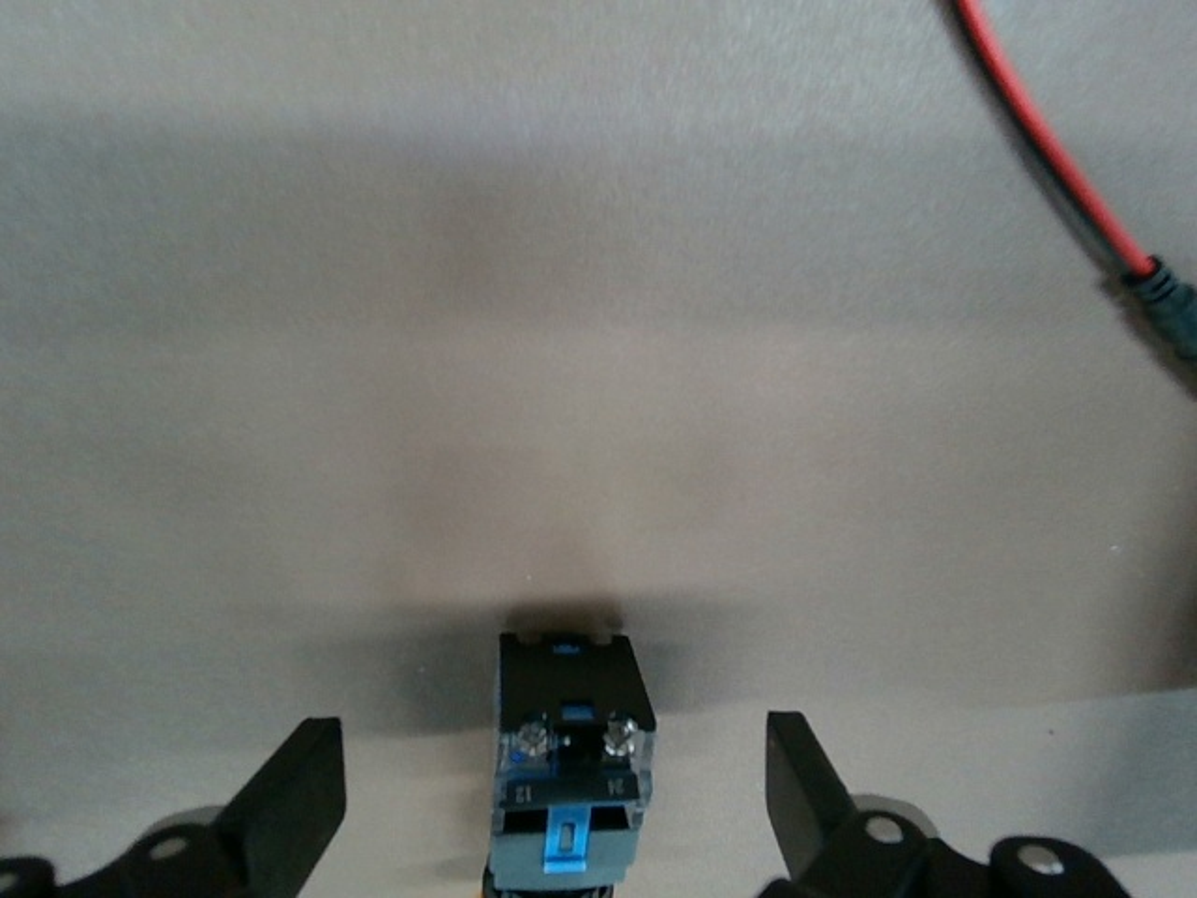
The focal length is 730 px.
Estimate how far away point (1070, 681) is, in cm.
19.4
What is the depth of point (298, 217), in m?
0.119
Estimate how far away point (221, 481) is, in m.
0.137
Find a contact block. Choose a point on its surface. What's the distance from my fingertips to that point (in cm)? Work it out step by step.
Where the fingertips would meet: at (558, 731), depth ≈ 16.4 cm
Contact block: at (567, 767), depth ≈ 13.7 cm
Ahead = object depth − fingertip depth = 13.7 − 16.4 = -2.7 cm
Right of the fingertips ≈ 0.3 cm
Down from the fingertips ≈ -0.4 cm
Total distance = √(ahead² + right² + down²) = √((-2.7)² + 0.3² + (-0.4)²) = 2.7 cm
